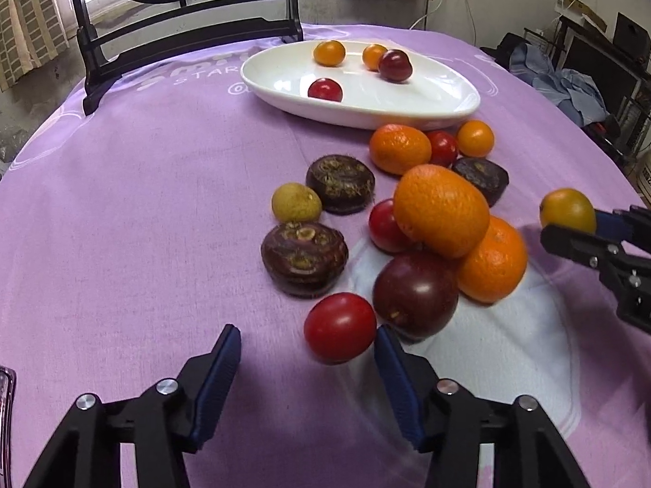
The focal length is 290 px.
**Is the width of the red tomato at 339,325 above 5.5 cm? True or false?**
False

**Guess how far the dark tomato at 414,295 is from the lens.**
It's roughly 11.1 cm from the lens.

